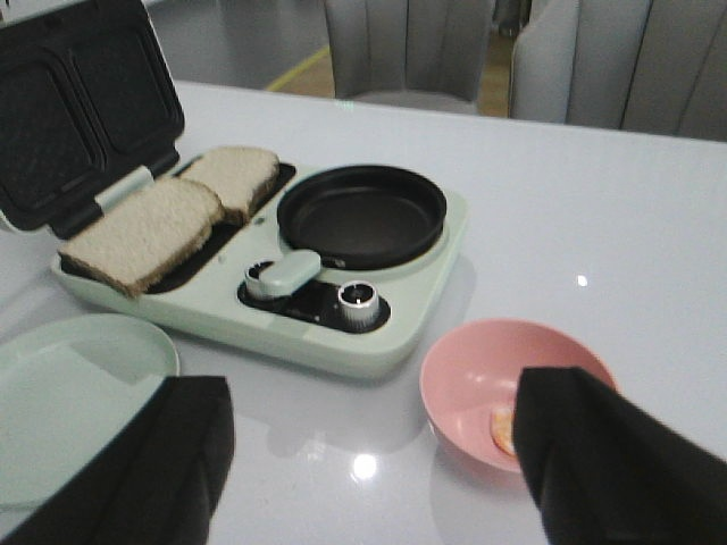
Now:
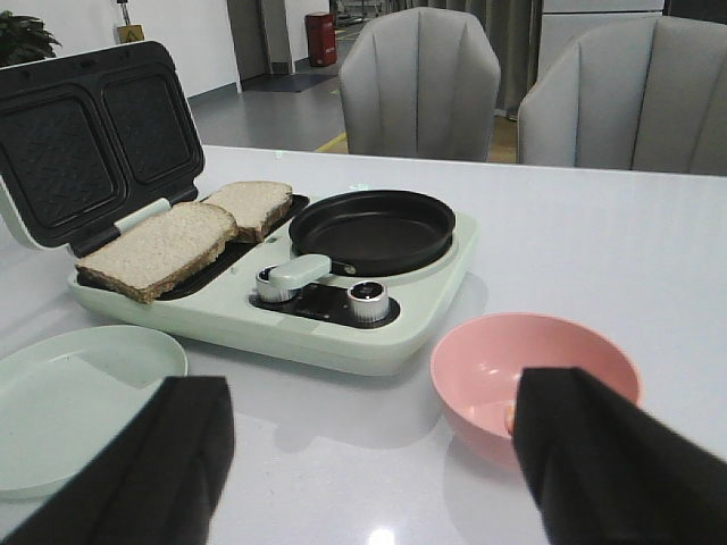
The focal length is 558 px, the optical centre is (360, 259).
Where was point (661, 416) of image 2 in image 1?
hidden
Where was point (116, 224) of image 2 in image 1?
[96, 199]
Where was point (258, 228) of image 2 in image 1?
[244, 209]
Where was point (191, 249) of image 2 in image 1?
[176, 236]
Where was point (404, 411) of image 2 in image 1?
[393, 411]
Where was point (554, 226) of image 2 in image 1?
[546, 197]
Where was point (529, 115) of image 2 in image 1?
[524, 52]
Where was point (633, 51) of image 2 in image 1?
out of view
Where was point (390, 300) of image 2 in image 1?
[380, 300]
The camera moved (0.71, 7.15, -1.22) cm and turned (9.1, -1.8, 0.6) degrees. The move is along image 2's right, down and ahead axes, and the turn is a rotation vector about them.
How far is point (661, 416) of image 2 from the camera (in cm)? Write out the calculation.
Same point in image 1: hidden, so can't triangulate
Depth by eye ≈ 40.5 cm
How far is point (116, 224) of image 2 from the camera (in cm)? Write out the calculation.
Same point in image 1: (96, 199)
Lens distortion: small
Corrected for the turn = (96, 199) rotated by (-9.1, 1.8, -0.6) degrees = (118, 291)
Shift in y = 291 − 224 = 67 px
Pixels from centre = 291 − 259 = 32 px
Depth = (focal length × move down − pixels from centre × move ahead) / shift = (558 × 7.15 − 32 × (-1.22)) / 67 = (3989.7 − (-39.04)) / 67 = 4028.74 / 67 = 60.1 cm
